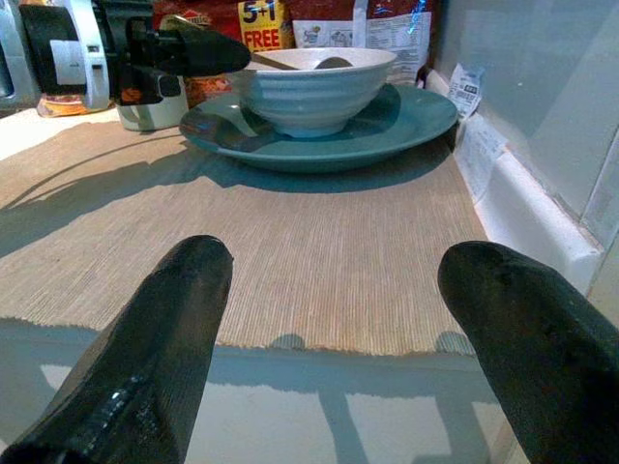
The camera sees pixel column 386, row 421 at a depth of 23.1 centimetres.
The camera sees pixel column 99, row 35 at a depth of 21.1 centimetres.
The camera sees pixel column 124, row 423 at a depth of 5.2 centimetres.
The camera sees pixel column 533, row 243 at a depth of 17.2 centimetres.
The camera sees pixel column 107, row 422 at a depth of 5.0 centimetres.
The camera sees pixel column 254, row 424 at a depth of 25.0 centimetres.
